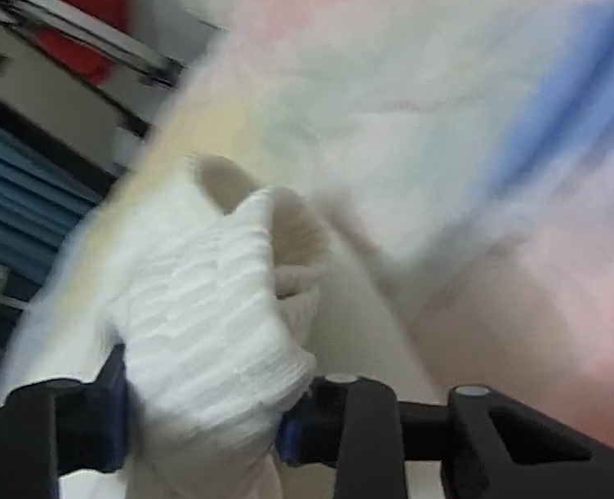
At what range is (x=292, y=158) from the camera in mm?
389

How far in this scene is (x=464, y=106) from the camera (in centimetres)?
28.5

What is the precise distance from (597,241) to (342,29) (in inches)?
9.70

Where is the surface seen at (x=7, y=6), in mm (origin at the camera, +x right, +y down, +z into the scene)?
(-709, -596, 1266)

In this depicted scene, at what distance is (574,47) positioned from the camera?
0.228 meters

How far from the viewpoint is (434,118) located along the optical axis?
0.981ft

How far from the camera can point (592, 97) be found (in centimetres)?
22.4

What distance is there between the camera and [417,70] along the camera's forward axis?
0.319m

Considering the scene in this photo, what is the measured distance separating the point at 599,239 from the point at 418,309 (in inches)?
3.59

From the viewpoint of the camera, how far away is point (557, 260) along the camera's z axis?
0.709 ft

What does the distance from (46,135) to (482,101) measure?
85.1cm

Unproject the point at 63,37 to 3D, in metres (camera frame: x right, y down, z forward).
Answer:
(-0.587, -0.525, 1.348)

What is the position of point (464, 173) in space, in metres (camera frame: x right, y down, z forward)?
(0.073, -0.034, 0.271)

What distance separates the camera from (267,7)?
487 millimetres

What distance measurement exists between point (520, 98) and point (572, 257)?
0.271 ft

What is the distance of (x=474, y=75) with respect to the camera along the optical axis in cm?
28.4
